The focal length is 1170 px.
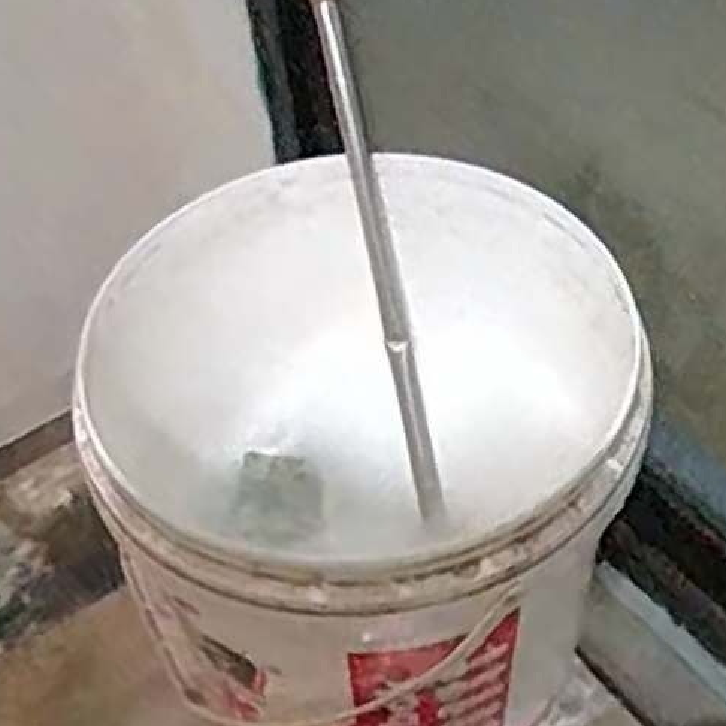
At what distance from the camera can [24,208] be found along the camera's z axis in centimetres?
116.6

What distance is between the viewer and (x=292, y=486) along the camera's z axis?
2.679 ft

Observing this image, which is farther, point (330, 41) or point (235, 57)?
point (235, 57)

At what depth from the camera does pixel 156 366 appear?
782 mm

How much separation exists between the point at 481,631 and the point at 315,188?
30.9 centimetres

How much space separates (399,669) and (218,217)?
292mm

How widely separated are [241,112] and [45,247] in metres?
0.247

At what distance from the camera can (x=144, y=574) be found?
729mm

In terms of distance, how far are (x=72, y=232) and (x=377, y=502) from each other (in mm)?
497

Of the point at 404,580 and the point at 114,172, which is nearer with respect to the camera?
the point at 404,580

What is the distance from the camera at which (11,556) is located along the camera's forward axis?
4.286 ft

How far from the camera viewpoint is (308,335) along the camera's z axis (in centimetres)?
82.4

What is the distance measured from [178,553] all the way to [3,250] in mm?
705

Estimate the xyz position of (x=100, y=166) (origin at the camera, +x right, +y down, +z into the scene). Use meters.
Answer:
(-0.272, -0.204, 1.217)

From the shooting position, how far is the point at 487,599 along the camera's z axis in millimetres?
559

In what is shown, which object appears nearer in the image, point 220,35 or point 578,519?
point 578,519

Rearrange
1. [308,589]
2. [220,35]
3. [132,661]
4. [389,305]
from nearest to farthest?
[308,589] < [389,305] < [132,661] < [220,35]

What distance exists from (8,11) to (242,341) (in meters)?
0.440

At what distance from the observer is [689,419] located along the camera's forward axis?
27.22 inches

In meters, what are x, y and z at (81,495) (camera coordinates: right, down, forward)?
(-0.305, 0.142, 1.293)

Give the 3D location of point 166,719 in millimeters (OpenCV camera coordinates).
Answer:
(-147, 267, 905)

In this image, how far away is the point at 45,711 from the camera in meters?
0.844

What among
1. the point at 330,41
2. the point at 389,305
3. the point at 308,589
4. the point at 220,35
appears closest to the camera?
the point at 308,589
